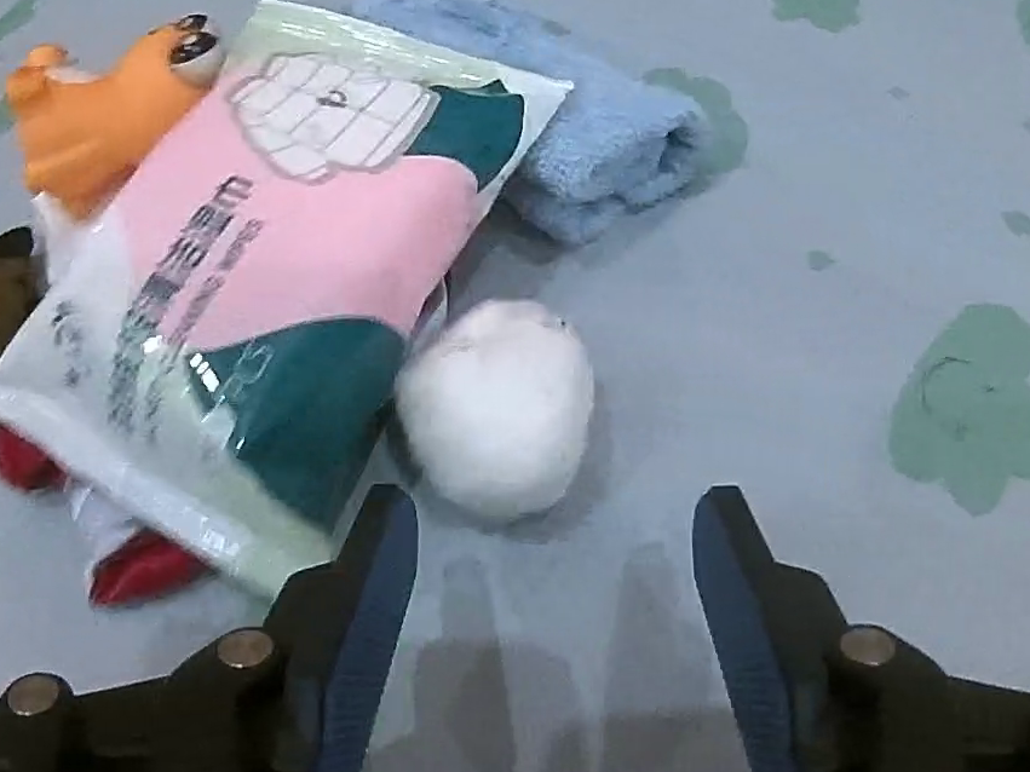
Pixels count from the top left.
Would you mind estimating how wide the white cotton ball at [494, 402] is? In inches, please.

About 1.5 in.

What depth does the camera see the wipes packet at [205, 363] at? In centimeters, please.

It's roughly 12.2 cm from the lens.

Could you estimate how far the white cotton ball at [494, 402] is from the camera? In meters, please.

Maybe 0.137 m.

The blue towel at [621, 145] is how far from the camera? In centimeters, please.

Looks like 18.1 cm.

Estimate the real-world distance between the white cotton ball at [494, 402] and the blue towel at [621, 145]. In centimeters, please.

About 7.8 cm apart.

